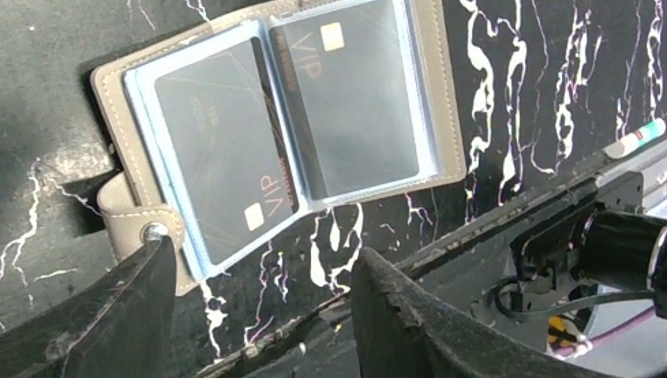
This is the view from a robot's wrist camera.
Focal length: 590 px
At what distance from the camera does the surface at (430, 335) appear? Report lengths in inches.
3.5 in
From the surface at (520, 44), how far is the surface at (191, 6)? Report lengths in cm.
24.9 cm
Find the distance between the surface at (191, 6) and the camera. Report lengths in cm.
23.5 cm
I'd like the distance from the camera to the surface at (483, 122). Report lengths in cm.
39.1 cm
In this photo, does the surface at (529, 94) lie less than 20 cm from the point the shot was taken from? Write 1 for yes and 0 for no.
0
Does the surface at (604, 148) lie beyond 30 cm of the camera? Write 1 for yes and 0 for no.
1
